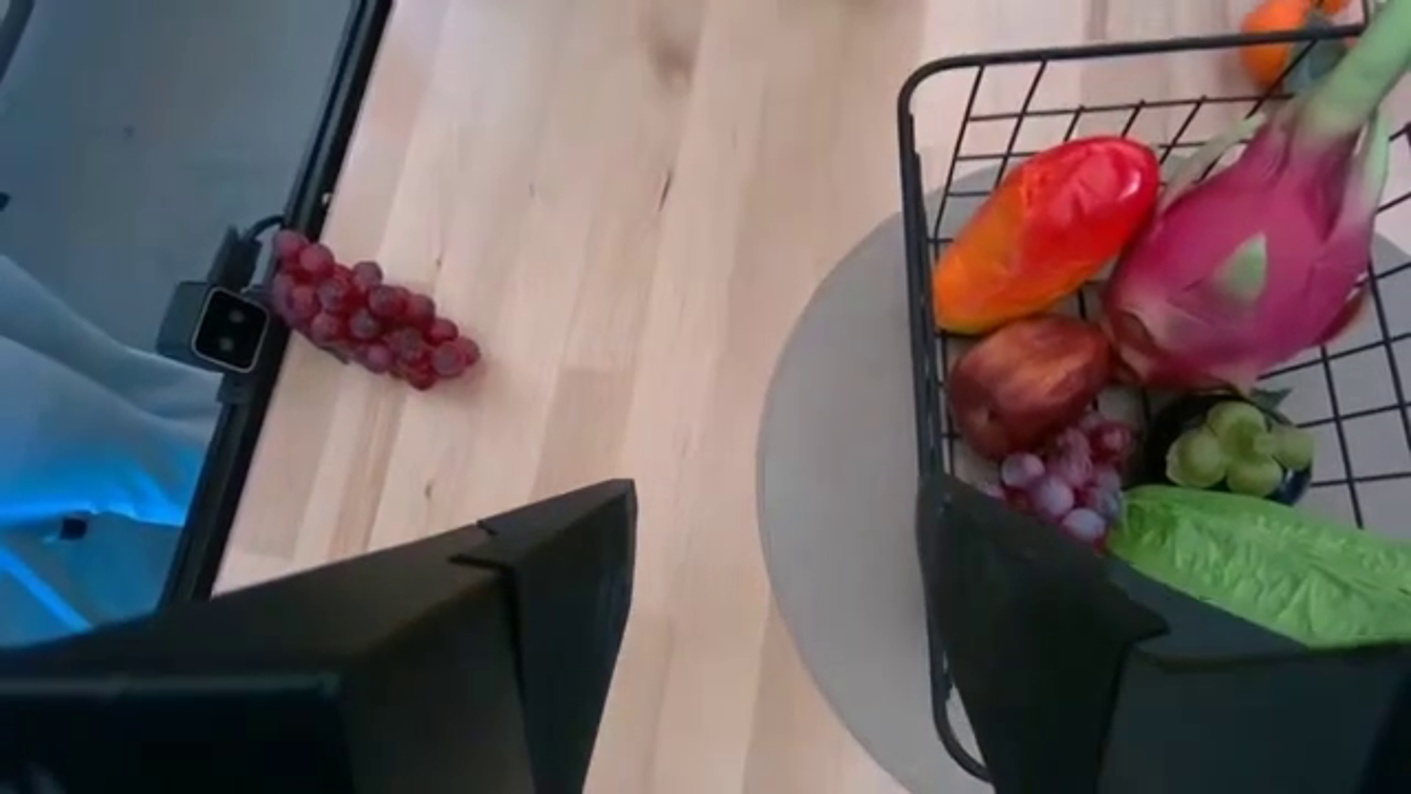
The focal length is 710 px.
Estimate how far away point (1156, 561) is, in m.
0.283
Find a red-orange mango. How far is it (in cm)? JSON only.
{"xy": [1048, 210], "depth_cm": 31.2}
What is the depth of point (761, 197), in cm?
44.1
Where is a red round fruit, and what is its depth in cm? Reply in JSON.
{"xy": [1030, 380], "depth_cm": 31.6}
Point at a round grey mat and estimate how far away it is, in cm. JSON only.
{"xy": [827, 488], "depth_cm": 38.6}
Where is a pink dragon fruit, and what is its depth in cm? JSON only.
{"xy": [1257, 243], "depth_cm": 27.5}
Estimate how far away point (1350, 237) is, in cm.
27.3
